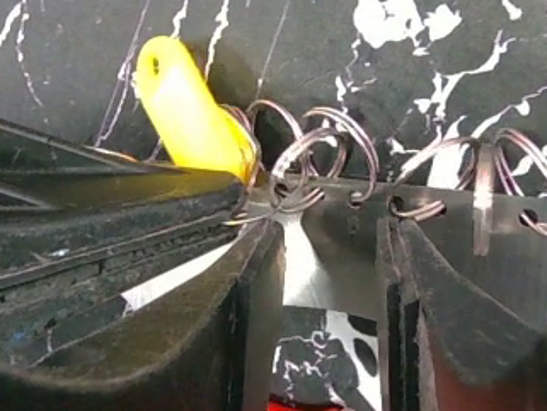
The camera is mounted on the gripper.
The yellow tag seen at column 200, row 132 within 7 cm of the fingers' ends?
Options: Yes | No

Yes

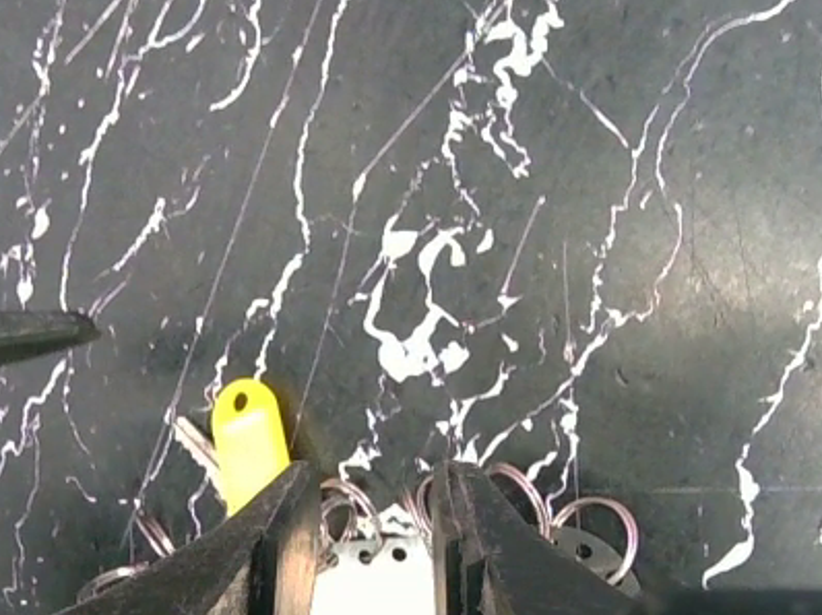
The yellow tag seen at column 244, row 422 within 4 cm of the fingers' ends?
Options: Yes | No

No

